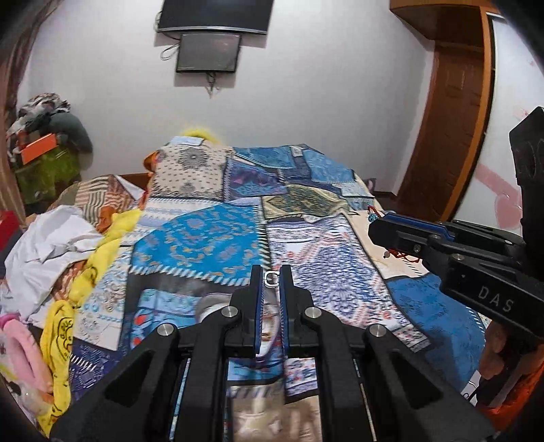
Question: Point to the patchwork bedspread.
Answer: (211, 238)

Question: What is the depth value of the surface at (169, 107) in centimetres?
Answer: 115.2cm.

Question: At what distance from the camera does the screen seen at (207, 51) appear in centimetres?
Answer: 94.2cm.

